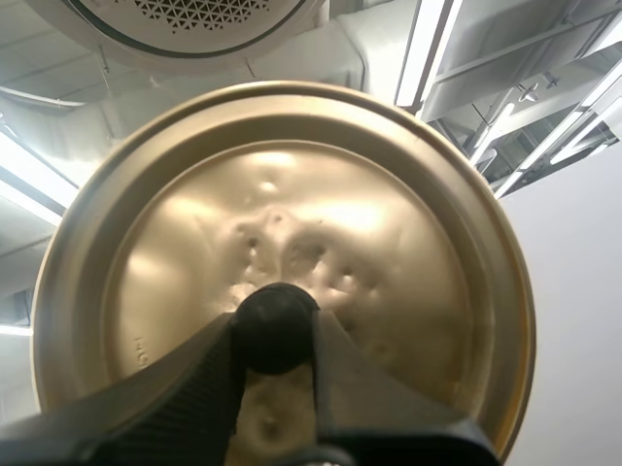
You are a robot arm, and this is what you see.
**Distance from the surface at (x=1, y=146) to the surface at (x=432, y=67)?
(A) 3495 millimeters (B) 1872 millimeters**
(B) 1872 millimeters

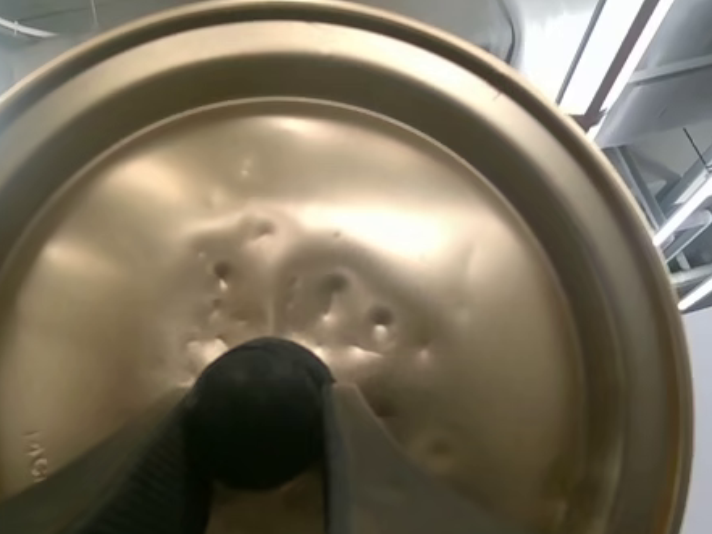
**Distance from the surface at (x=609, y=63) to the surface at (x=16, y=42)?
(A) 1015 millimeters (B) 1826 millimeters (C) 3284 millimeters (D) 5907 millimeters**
(B) 1826 millimeters

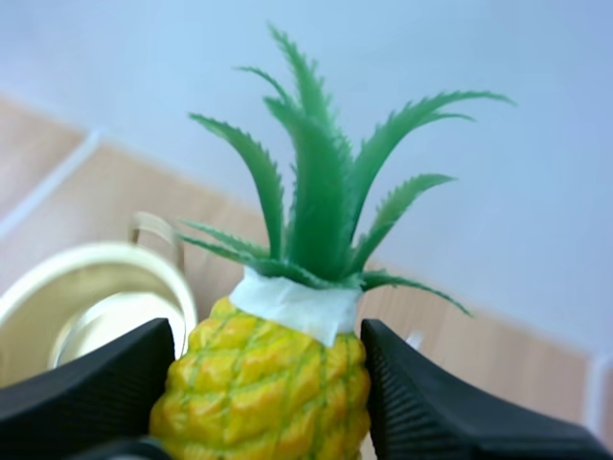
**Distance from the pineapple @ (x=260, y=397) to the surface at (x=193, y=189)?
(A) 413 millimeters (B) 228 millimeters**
(A) 413 millimeters

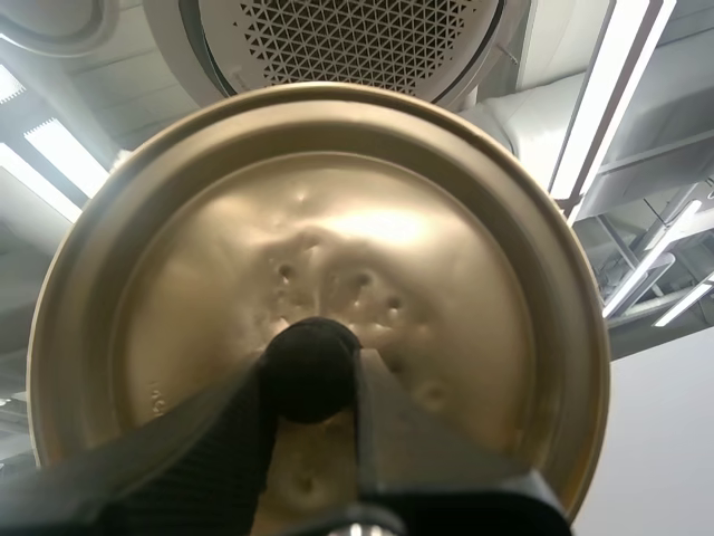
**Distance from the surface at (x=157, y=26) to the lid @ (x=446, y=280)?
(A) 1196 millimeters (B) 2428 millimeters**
(A) 1196 millimeters

